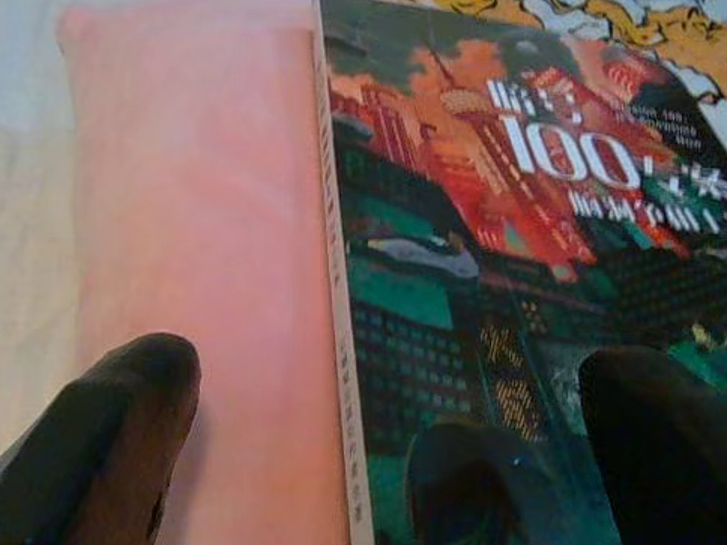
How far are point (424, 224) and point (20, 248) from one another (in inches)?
9.31

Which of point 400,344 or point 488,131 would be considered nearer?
point 400,344

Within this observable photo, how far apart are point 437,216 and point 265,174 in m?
0.055

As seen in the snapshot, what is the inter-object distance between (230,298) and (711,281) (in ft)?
0.458

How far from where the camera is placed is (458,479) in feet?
0.399

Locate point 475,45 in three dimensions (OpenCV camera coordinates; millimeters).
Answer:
(42, -85, 238)

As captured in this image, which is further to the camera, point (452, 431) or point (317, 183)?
point (317, 183)

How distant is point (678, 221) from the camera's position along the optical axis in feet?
0.654

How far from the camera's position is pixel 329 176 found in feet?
0.583

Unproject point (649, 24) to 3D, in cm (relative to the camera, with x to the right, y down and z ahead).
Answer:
(33.0, -28.6, 73.8)

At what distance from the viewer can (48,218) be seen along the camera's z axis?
0.325 m

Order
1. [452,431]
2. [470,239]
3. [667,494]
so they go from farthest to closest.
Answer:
[470,239] → [452,431] → [667,494]

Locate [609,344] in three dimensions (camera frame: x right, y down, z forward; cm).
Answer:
(6.2, 1.8, 15.8)

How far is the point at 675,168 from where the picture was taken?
218 millimetres

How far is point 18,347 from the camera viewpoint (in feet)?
0.879

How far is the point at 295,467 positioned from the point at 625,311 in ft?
0.325

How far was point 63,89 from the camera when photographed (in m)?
0.410

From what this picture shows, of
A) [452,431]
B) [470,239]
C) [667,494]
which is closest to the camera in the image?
[667,494]

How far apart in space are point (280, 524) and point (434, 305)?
0.063m

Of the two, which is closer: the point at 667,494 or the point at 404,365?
the point at 667,494

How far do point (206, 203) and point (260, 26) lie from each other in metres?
0.102

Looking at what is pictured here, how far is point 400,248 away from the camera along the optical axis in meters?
0.162

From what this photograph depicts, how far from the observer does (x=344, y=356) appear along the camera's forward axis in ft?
0.459
